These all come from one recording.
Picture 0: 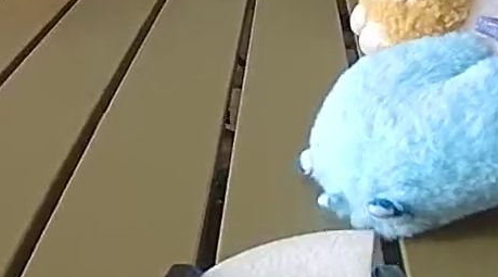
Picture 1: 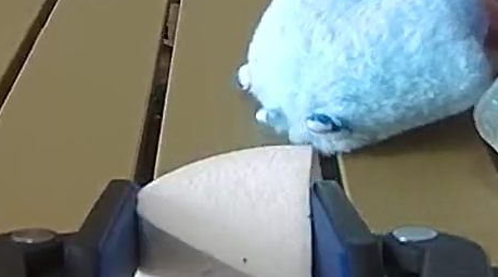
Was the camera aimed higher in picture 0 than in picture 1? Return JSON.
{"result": "yes"}
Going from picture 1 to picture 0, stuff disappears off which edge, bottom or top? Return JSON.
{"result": "bottom"}
